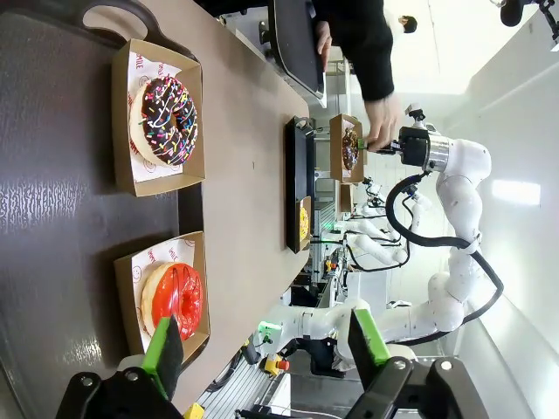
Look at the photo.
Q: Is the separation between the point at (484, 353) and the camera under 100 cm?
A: no
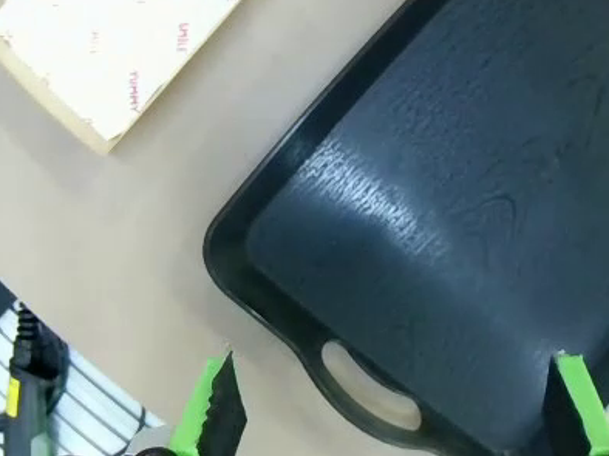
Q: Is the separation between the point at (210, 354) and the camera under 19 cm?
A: no
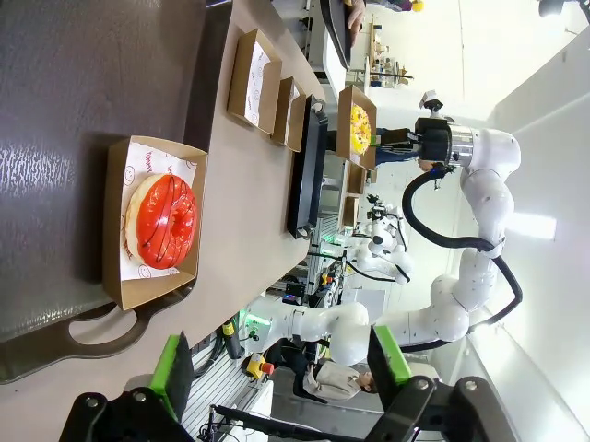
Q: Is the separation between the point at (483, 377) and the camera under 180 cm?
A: no
